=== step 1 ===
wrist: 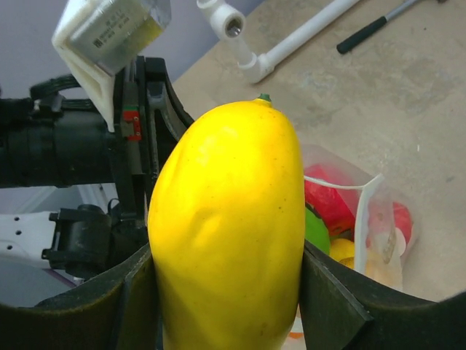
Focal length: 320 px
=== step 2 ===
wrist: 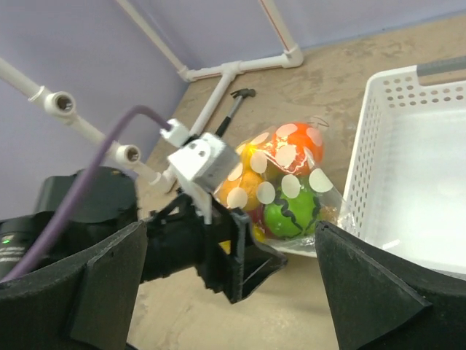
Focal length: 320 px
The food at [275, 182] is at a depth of 41.0 cm.
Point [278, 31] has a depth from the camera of 65.4 cm.
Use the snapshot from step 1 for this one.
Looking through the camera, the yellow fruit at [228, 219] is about 10.1 cm away.
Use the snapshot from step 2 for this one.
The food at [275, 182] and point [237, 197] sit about 5.4 cm from each other.
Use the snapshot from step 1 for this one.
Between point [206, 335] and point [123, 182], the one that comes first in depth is point [206, 335].
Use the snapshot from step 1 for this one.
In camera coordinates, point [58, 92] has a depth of 20.7 cm.
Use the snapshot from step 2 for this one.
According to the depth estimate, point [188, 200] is 29.4 cm from the camera.
